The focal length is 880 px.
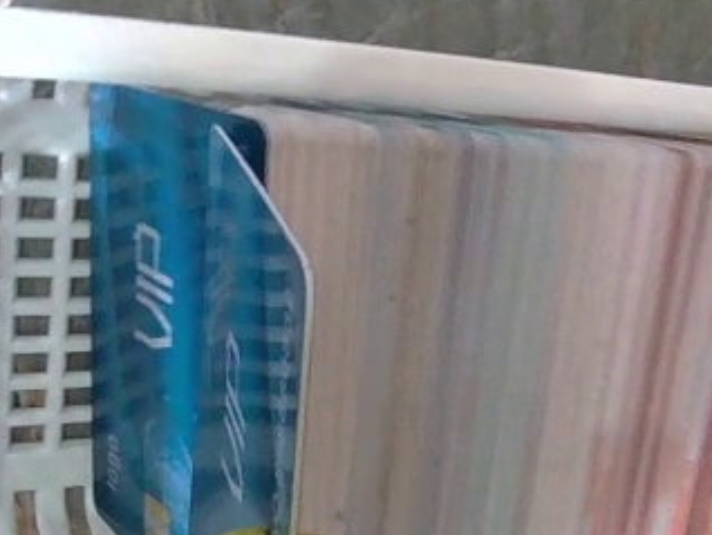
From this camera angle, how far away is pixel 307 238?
11.7cm

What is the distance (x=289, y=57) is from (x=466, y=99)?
0.032 metres

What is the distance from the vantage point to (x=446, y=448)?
13.9 cm

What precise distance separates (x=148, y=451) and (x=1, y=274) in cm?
4.2

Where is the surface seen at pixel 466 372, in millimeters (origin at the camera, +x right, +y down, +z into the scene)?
(17, 16, 137)

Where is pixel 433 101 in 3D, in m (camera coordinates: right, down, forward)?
(0.012, -0.026, 0.138)

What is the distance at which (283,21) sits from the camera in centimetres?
16.6

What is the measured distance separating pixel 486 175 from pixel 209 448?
0.055m

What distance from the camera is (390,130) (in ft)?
0.394

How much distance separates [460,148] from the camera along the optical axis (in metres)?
0.125

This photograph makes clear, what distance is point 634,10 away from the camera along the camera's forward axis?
0.672ft

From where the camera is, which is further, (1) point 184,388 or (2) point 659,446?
(2) point 659,446

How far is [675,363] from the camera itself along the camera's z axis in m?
0.159

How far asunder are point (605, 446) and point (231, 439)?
7.4cm

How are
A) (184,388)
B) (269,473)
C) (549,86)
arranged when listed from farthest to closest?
(549,86)
(184,388)
(269,473)

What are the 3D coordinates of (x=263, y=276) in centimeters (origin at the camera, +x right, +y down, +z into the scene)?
(-1.1, 0.1, 10.3)

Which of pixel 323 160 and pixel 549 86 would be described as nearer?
pixel 323 160

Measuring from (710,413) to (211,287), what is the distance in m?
0.103

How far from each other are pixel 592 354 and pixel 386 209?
5.0 cm

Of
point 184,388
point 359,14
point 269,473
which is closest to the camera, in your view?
point 269,473

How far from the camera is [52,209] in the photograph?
0.503 ft

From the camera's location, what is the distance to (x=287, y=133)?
0.366 feet

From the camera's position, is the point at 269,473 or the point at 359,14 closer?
the point at 269,473
